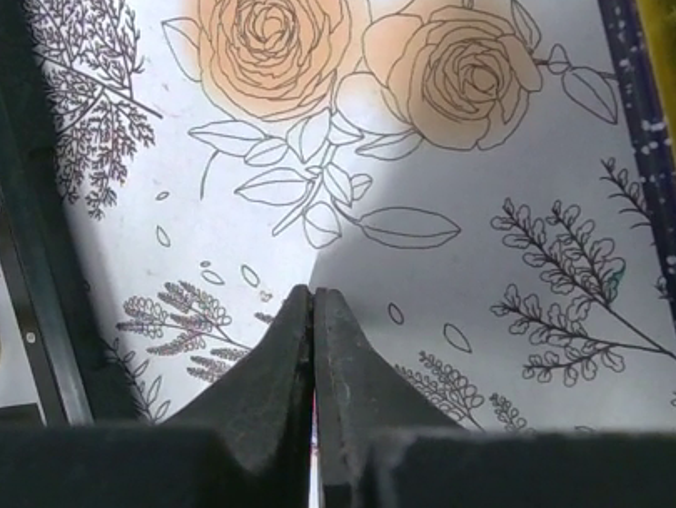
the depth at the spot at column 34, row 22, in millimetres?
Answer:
It's roughly 173 millimetres from the lens.
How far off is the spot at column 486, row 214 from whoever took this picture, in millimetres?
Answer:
Approximately 136 millimetres.
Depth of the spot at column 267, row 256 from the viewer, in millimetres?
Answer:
Roughly 158 millimetres.
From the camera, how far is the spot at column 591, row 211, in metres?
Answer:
Roughly 0.13 metres.
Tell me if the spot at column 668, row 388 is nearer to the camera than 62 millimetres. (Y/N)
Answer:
N.
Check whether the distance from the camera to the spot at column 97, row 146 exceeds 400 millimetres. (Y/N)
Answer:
N.
